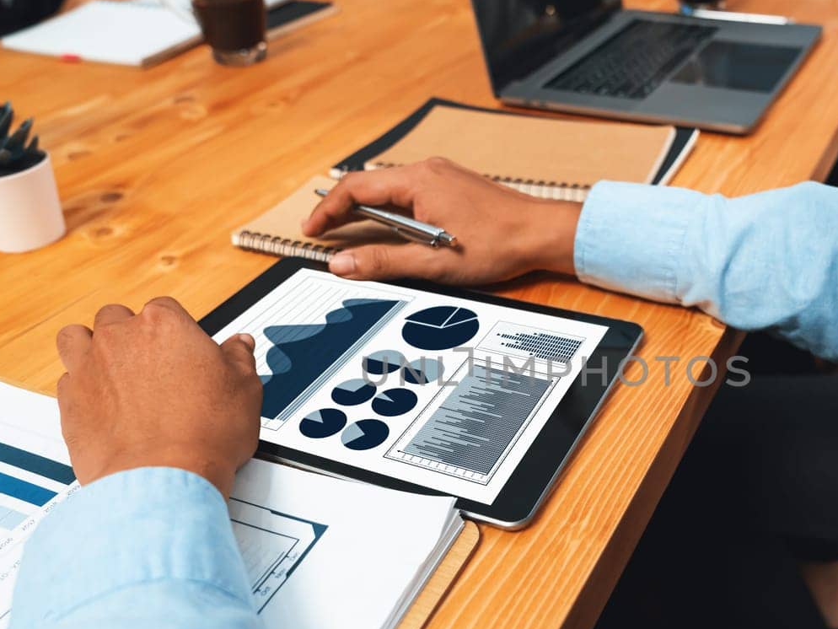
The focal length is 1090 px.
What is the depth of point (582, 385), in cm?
59.2
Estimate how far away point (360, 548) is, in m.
0.50
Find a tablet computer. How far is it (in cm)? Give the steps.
Location: (424, 383)
Opposite edges: (201, 322), (593, 416)
Apparent span = √((593 − 201)² + (416 − 322)²) = 403 px
Physical span ≈ 22.0 cm
Depth = focal length × physical span / apparent span = 1090 × 22.0 / 403 = 59.5 cm
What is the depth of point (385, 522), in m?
0.51
